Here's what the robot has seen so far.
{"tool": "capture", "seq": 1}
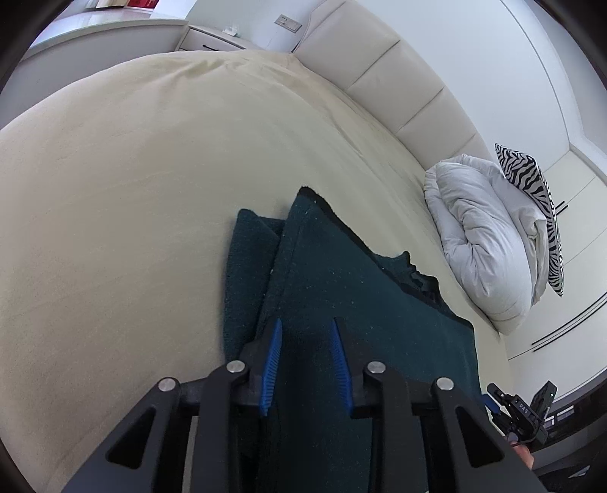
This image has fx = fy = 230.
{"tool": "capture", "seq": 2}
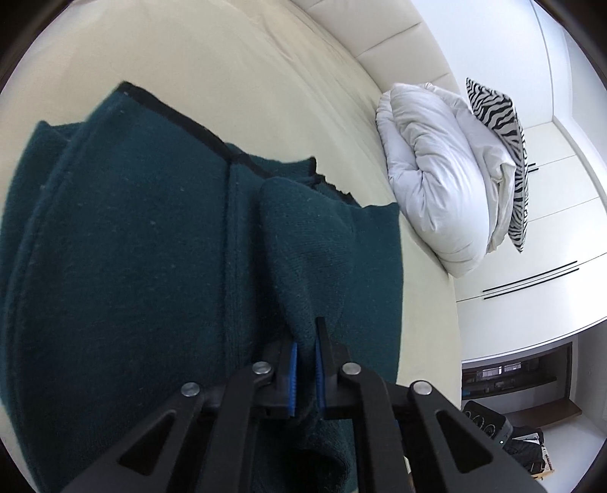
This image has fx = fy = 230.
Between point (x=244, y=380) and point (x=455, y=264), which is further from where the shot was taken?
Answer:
point (x=455, y=264)
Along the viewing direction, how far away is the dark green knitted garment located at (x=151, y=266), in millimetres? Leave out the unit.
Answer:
90
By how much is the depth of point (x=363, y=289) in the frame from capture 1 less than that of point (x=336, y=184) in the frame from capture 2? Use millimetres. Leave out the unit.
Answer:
83
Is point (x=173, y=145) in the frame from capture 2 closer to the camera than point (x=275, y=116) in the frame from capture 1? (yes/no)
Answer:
yes
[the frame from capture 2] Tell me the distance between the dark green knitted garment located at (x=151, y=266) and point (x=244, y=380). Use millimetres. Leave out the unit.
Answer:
66
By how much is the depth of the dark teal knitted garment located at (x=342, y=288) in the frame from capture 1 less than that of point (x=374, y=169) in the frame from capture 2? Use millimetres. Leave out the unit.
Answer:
257
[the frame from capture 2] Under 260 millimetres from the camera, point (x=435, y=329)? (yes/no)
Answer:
no
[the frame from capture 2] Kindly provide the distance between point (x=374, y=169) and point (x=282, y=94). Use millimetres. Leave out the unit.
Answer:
255
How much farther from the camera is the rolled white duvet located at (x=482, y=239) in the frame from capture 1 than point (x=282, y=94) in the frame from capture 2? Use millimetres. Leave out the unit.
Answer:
240
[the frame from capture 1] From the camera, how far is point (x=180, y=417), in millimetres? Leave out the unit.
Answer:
54
